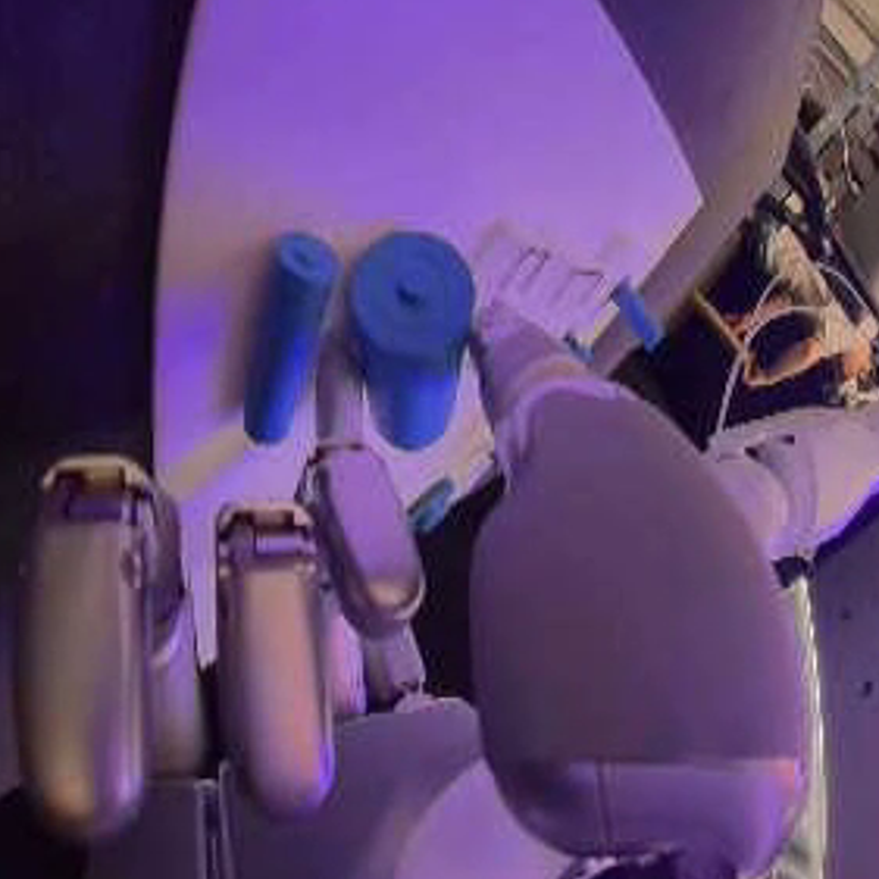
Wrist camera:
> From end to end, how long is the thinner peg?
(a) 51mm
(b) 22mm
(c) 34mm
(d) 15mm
a
